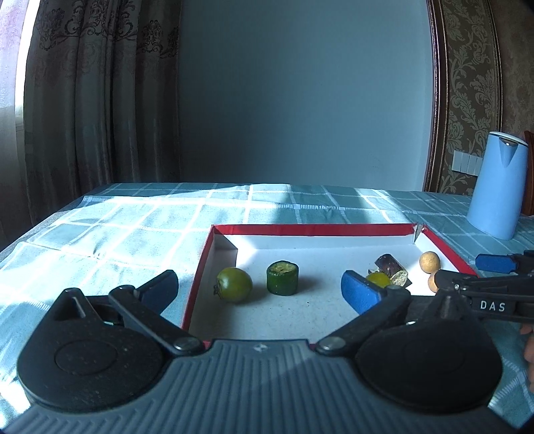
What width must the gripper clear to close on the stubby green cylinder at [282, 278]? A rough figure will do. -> Something like 3 centimetres.
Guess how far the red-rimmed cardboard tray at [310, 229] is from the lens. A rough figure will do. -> Maybe 33 centimetres.
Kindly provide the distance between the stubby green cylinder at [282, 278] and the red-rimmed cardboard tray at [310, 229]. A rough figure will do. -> Around 11 centimetres, point to point.
